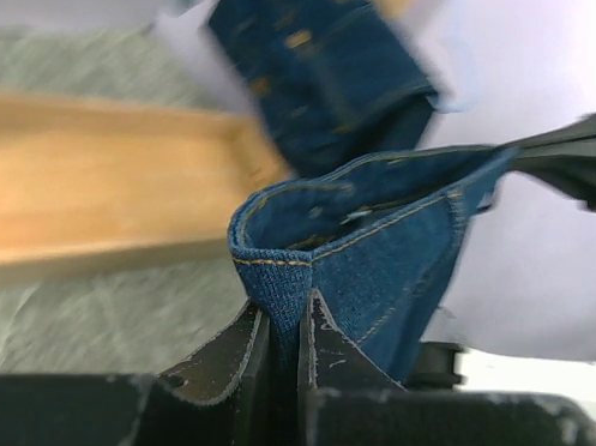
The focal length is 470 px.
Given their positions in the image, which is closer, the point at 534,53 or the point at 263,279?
the point at 263,279

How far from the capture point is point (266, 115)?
1.959 ft

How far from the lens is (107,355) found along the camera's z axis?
0.501m

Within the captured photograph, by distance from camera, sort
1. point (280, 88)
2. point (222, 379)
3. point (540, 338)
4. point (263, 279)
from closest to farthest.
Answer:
1. point (222, 379)
2. point (263, 279)
3. point (280, 88)
4. point (540, 338)

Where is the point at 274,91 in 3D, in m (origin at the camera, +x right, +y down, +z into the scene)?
(-0.029, -0.160, 0.582)

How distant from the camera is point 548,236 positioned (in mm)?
737

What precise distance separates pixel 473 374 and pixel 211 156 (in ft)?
1.681

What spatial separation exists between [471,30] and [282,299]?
0.679m

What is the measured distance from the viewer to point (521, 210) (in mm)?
742

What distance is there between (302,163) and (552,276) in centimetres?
48.9

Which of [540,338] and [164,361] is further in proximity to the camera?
[540,338]

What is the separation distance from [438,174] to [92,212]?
1.494 feet

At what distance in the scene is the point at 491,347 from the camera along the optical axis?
0.873m

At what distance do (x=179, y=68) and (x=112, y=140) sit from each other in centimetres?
26.8

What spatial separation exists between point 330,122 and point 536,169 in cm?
23.6

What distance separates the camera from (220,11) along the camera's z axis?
0.655 metres

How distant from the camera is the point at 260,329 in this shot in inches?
4.11

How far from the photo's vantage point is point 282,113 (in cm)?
57.3

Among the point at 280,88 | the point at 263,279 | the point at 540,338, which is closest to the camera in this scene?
the point at 263,279

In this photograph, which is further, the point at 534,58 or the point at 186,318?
the point at 534,58

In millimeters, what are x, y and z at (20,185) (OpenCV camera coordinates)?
(-328, -44, 562)

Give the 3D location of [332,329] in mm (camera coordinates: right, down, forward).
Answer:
(8, 24, 105)

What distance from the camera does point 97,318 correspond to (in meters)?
0.520
